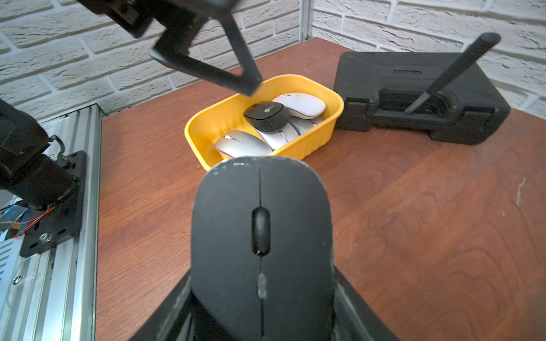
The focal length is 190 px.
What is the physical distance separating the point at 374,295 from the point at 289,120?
253mm

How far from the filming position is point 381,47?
0.538 metres

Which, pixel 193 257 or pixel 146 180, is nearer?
pixel 193 257

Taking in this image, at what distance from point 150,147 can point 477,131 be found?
0.555 meters

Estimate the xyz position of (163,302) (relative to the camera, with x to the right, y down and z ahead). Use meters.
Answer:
(-0.033, 0.041, 0.063)

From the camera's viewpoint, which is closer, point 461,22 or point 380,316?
point 380,316

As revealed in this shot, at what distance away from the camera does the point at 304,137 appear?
272 millimetres

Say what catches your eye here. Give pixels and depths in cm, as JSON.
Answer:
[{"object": "storage box", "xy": [307, 145], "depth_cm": 29.6}, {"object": "black mouse", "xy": [261, 236], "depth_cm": 6.9}]

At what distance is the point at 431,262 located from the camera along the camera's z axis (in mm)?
211

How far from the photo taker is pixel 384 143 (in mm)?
321

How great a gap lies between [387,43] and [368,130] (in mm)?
345

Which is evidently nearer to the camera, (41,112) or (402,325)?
(402,325)

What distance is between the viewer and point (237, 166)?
7.1 cm

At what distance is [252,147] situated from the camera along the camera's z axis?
324 mm

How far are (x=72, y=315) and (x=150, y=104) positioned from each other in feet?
1.325

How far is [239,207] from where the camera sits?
0.226ft

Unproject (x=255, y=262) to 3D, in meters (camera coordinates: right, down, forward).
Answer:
(-0.003, 0.031, 0.067)

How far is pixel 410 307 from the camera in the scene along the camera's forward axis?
19.0 cm
